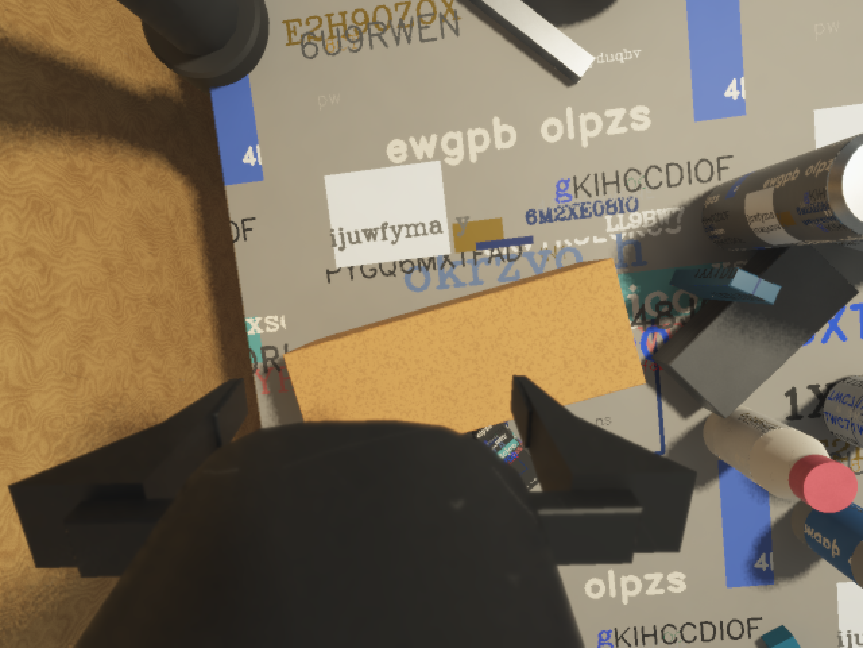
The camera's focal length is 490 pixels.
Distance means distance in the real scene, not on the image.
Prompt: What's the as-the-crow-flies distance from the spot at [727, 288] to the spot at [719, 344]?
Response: approx. 6.3 centimeters

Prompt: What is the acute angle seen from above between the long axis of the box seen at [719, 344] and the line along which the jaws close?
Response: approx. 47°

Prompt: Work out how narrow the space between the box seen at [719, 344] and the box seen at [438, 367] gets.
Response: approx. 3.3 centimeters

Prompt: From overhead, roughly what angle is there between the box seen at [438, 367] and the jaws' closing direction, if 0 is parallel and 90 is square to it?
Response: approx. 16°

